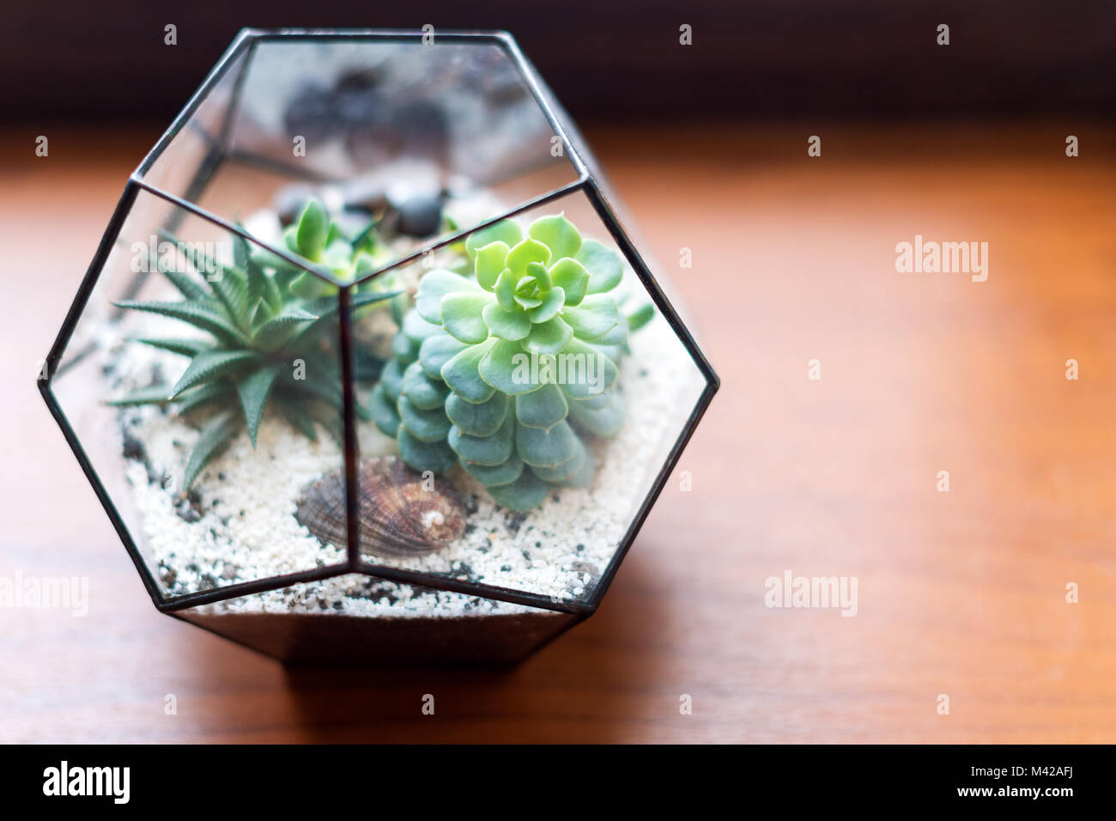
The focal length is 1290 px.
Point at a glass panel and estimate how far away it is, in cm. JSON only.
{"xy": [368, 140], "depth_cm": 40.3}
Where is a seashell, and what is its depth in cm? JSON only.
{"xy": [384, 509], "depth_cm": 30.4}
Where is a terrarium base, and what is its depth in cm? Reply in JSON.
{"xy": [389, 638], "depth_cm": 33.2}
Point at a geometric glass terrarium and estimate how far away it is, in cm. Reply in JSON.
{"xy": [374, 354], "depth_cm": 33.4}
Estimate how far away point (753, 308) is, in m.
0.43
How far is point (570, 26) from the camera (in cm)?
45.3
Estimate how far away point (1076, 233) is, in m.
0.45
